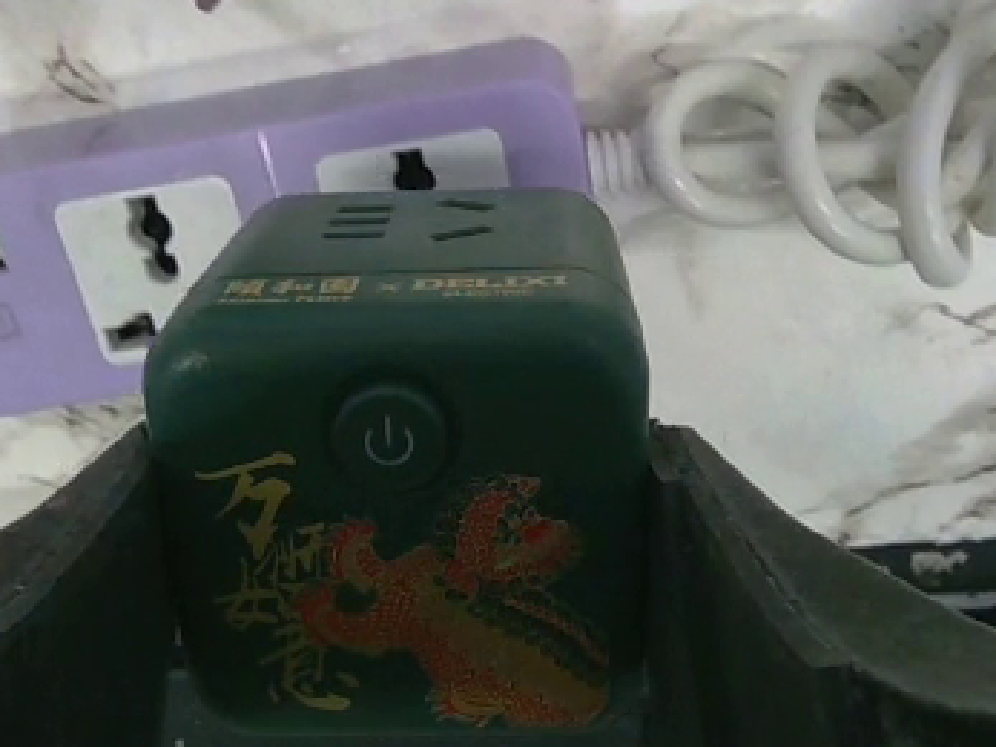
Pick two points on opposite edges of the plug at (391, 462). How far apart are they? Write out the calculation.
Actual size ~ 5.4 cm
Opposite edges: (156, 462), (647, 462)
Size in pixels = 647 - 156 = 491 px
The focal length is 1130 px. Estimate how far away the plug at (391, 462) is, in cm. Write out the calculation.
Depth = focal length * actual size / size in pixels = 1130 * 5.4 / 491 = 12.4 cm
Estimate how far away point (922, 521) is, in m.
0.271
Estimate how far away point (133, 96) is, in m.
0.228
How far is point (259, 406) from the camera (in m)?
0.120
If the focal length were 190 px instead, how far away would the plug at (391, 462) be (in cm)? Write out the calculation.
Depth = focal length * actual size / size in pixels = 190 * 5.4 / 491 = 2.1 cm
